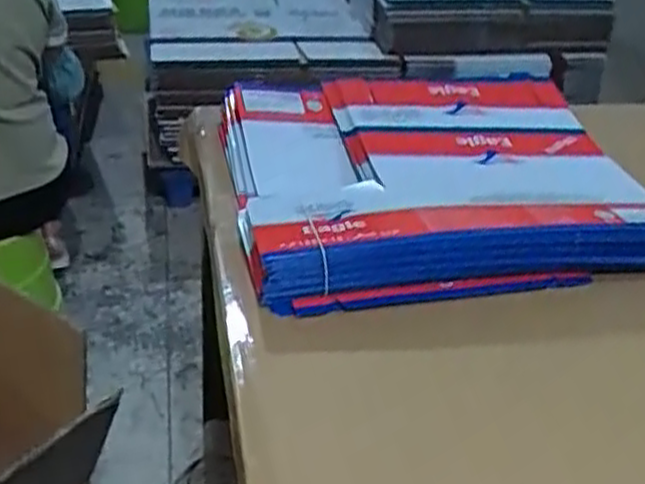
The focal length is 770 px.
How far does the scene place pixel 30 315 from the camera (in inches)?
33.66

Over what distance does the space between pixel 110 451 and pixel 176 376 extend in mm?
183

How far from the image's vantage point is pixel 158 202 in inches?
77.30

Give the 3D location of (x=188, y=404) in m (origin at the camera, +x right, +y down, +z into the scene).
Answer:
(-0.259, 0.314, 1.490)

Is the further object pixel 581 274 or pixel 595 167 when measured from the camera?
pixel 595 167

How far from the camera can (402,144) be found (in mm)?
707

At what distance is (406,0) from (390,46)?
0.507ft

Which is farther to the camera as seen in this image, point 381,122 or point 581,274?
point 381,122

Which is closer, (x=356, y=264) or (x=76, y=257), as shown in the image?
(x=356, y=264)

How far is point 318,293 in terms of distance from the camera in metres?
0.554

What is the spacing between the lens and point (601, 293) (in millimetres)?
607

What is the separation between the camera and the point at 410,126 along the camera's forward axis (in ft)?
2.438

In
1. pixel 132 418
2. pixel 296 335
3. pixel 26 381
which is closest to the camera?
pixel 296 335

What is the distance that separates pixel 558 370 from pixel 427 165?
0.213 m

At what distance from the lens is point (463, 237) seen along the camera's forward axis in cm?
55.5

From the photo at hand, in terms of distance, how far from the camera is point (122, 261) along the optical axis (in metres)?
1.829

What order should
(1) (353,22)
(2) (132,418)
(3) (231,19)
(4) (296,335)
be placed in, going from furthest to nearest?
1. (3) (231,19)
2. (1) (353,22)
3. (2) (132,418)
4. (4) (296,335)

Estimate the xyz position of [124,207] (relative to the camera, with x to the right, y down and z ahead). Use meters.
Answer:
(-0.491, -0.086, 1.918)

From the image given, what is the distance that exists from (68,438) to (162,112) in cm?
137.6

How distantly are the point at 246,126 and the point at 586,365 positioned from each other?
1.246 ft

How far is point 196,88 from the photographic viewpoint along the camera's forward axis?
1901 mm

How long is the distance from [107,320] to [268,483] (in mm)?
1170

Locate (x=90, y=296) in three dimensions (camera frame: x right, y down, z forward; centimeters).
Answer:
(-50.5, 11.9, 168.6)
